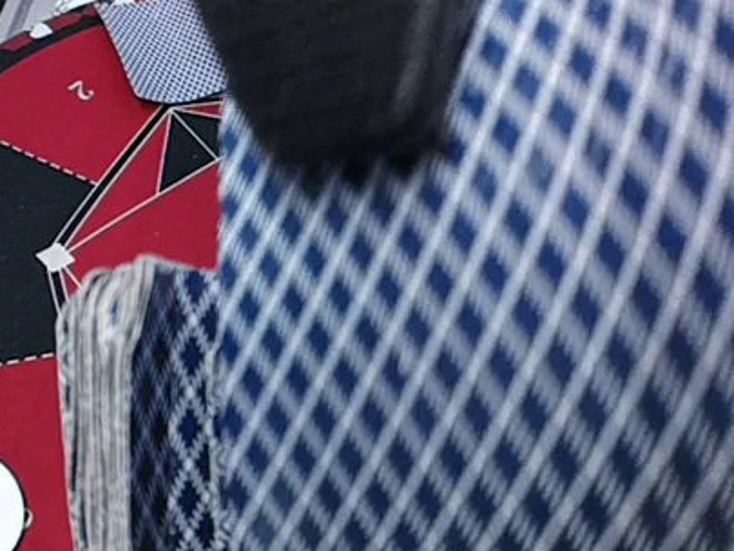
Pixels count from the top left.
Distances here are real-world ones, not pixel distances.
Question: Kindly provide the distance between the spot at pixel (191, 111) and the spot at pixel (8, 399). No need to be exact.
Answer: Around 18 centimeters

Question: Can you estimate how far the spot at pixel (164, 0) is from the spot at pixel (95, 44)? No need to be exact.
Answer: Around 6 centimeters

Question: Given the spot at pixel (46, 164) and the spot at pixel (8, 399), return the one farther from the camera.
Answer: The spot at pixel (46, 164)

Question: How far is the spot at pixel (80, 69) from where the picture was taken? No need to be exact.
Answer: Around 31 centimeters

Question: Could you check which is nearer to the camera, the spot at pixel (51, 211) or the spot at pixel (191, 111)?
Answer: The spot at pixel (51, 211)

